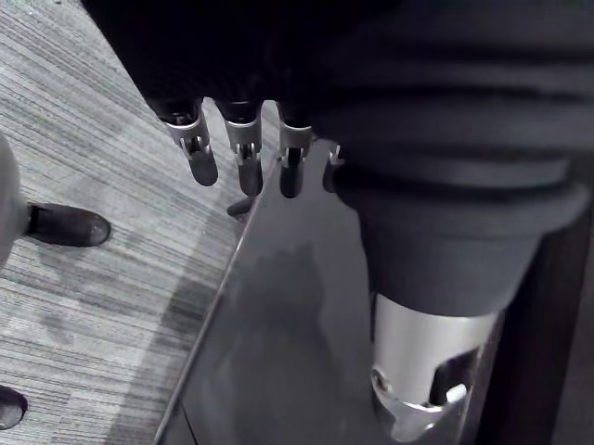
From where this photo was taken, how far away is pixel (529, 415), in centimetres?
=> Looks like 9 cm.
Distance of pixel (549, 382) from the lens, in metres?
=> Pixel (549, 382) sits about 0.09 m away.
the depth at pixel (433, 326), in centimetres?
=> Approximately 6 cm.
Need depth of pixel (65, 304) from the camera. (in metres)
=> Around 0.48 m.
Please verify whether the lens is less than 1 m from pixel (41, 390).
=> yes
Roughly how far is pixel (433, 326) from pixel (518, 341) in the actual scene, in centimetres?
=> I get 7 cm.
